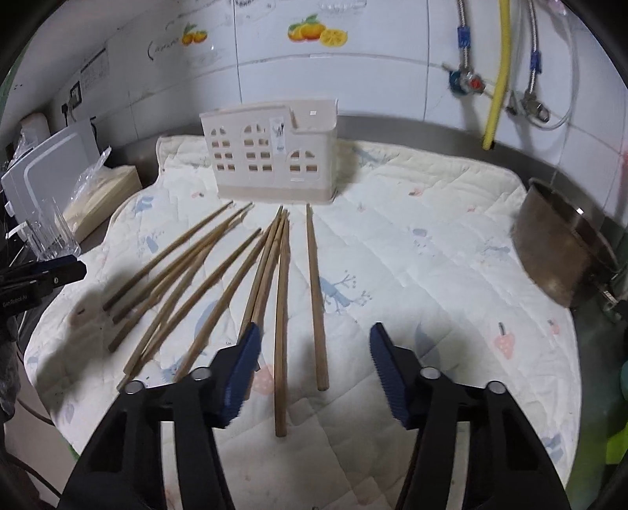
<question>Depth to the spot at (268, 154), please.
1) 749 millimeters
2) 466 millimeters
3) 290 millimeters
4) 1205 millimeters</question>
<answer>3)</answer>
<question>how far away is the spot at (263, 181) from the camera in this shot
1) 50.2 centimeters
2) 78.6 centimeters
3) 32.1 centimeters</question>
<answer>3)</answer>
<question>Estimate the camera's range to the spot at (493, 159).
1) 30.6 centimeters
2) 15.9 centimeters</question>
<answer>1)</answer>
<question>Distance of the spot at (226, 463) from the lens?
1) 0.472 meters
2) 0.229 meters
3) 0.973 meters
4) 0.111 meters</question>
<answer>4)</answer>
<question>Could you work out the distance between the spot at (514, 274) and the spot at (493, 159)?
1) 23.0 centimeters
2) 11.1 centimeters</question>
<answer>1)</answer>
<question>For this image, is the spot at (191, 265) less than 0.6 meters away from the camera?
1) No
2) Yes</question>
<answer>2)</answer>
